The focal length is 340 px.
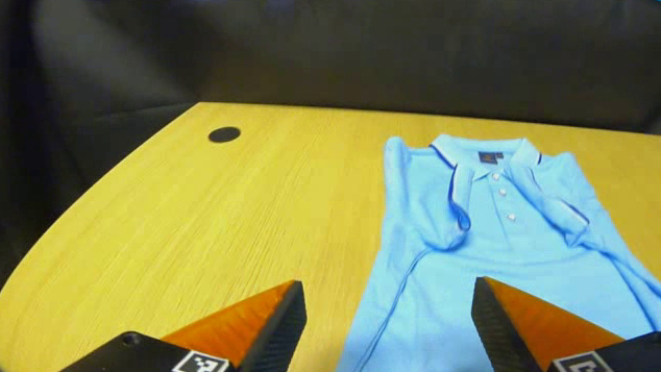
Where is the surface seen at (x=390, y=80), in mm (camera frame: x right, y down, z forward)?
(96, -198, 519)

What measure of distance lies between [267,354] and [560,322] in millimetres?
104

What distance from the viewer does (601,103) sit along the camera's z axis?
464 millimetres

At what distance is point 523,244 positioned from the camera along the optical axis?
284 millimetres

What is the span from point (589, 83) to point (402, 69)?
358mm

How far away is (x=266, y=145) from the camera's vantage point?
47.8 centimetres

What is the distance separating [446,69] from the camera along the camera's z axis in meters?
0.488

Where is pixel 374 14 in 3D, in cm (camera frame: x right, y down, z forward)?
(5.9, -29.8, 44.5)

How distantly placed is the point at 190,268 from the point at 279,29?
1.385ft

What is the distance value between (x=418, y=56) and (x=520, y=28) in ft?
0.600

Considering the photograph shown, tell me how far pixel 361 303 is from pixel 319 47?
43.7cm

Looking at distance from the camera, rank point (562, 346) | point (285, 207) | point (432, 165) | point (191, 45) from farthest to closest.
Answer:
1. point (191, 45)
2. point (432, 165)
3. point (285, 207)
4. point (562, 346)

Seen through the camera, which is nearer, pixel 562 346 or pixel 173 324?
pixel 562 346

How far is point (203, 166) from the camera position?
0.433 m

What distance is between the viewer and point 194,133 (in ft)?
1.671

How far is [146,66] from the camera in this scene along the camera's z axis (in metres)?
0.548

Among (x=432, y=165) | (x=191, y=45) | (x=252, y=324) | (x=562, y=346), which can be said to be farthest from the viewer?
(x=191, y=45)

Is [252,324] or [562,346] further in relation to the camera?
[252,324]

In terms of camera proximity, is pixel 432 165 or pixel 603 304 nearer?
pixel 603 304

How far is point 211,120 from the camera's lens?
0.549m

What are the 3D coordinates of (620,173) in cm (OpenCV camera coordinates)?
(43.7, -0.6, 36.7)

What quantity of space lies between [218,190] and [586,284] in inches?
16.13

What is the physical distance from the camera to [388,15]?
1.452 ft
